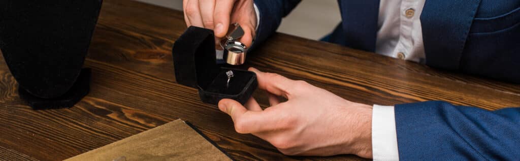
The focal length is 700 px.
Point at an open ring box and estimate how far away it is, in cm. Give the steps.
Position in the image: (208, 69)
Edge pixels: (175, 41), (246, 101)
Size in the image = sqrt((246 - 175)^2 + (101 - 41)^2) = 93 px
Actual size ≈ 8.5 cm
Depth = focal length * actual size / size in the image = 700 * 8.5 / 93 = 64.0 cm
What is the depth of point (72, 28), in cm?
65.6
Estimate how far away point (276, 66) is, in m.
0.764
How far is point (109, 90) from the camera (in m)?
0.698
